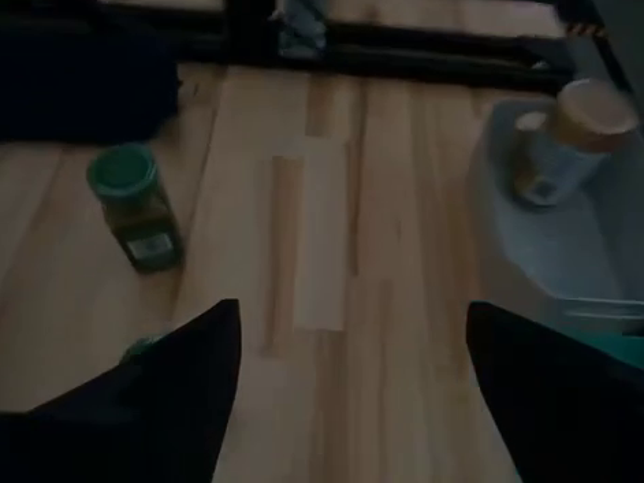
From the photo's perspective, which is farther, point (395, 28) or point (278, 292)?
point (395, 28)

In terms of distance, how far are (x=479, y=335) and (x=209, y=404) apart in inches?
2.35

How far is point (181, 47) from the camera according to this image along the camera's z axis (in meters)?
0.495

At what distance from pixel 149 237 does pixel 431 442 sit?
0.252 m

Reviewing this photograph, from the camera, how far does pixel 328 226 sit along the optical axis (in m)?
0.409

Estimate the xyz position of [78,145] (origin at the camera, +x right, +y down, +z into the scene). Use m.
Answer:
(-0.239, -0.094, 0.434)

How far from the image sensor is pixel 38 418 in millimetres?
41

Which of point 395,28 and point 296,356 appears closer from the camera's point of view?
point 296,356

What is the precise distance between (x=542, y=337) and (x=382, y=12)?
59.6 cm

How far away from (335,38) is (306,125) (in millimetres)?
140

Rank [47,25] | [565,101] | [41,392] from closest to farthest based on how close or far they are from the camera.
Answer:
[41,392]
[565,101]
[47,25]

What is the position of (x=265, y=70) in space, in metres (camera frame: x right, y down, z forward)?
(-0.065, -0.198, 0.514)

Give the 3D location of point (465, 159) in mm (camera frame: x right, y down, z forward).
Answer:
(150, -86, 467)

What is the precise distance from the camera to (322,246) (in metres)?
0.397

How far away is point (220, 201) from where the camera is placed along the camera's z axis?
413 millimetres

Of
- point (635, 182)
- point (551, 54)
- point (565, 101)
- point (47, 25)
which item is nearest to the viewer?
point (565, 101)

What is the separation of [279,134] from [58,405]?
425 millimetres

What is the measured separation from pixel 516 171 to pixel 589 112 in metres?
0.086

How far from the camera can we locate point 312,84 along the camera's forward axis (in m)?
0.509

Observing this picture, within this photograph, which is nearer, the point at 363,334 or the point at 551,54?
the point at 363,334

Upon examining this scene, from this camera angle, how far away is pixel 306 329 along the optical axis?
35.6 centimetres

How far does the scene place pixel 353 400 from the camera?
0.330 m

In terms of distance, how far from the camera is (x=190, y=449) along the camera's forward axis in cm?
7.5
